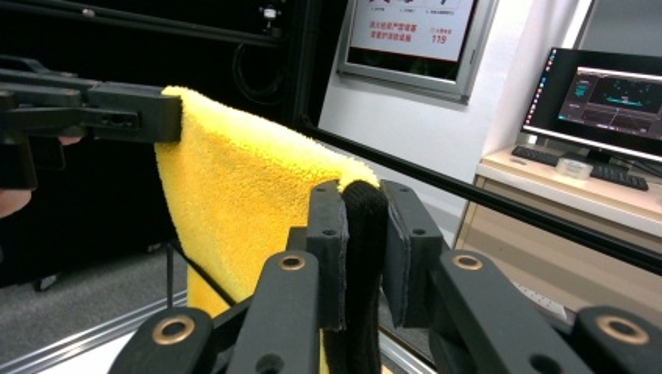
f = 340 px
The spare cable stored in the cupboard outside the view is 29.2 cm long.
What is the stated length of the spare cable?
29.2 cm

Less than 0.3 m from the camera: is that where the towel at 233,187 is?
yep

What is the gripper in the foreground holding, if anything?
A yellow cloth with a black part

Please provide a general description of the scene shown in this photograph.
A black gripper in the foreground grasps fuzzy yellow cloth with a black part, while another black gripper at the left holds the cloth's other end. Behind them are a white wall with a framed notice bearing red text and a light-coloured desk with a monitor and keyboard. The left side of the background is dark, with grey flooring below.

